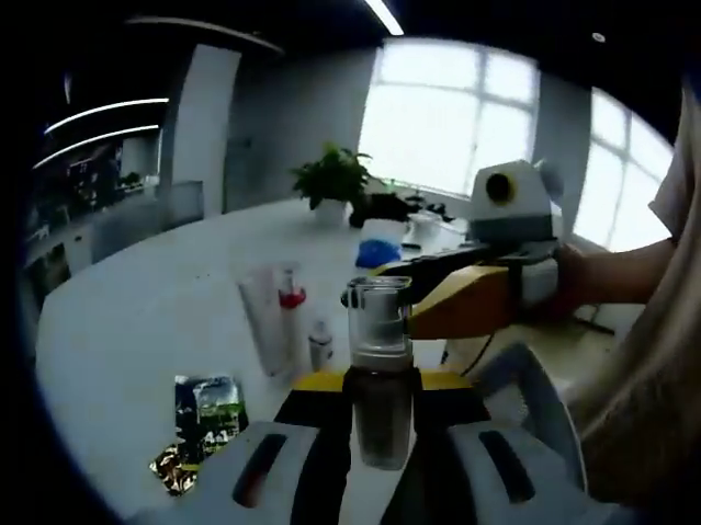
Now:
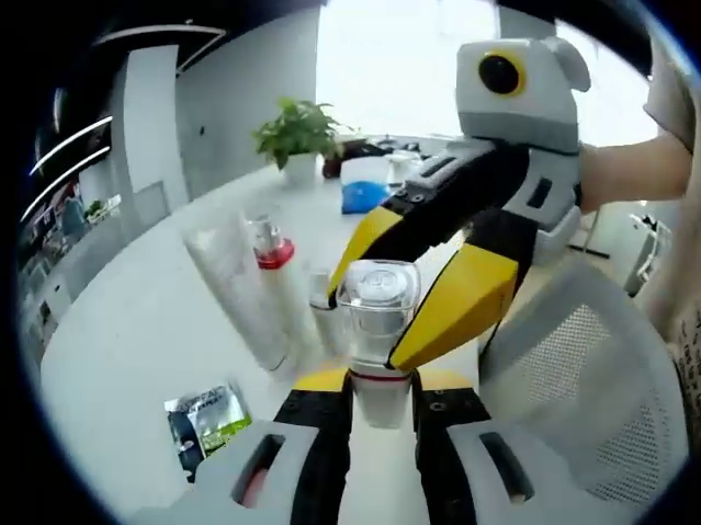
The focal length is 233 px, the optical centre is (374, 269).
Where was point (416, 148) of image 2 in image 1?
[441, 209]
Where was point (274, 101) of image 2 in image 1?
[321, 134]
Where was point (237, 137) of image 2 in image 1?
[280, 159]
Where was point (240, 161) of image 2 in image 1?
[279, 180]
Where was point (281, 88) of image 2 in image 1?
[330, 120]
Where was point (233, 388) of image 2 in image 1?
[235, 381]
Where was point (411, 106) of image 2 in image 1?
[446, 165]
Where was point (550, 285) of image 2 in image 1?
[493, 361]
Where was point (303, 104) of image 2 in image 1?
[344, 152]
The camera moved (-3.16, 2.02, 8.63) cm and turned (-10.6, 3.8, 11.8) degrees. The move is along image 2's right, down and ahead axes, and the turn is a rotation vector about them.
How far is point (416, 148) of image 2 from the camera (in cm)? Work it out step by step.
Match in image 1: (441, 209)
Lens distortion: too large to triangulate
Depth by eye ≈ 128.5 cm
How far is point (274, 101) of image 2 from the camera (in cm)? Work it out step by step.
Match in image 1: (321, 134)
Lens distortion: too large to triangulate
Depth by eye ≈ 177.5 cm
